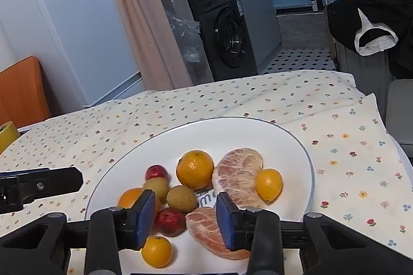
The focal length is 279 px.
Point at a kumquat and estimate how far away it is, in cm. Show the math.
Position in the image: (269, 185)
Edges: (259, 196), (278, 171)
Size in the image = √((278 − 259)² + (196 − 171)²) = 31 px
Physical size ≈ 2.6 cm
Depth = focal length × physical size / size in the image = 279 × 2.6 / 31 = 23.4 cm
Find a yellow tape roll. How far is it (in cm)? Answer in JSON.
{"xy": [5, 134], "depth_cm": 57.3}
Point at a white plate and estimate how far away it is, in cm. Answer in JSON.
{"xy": [290, 151], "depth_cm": 23.5}
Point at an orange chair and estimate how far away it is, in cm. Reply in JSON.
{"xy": [16, 97], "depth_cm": 115.3}
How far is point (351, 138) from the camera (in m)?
0.261
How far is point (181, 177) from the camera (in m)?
0.261
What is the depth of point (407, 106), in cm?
69.6
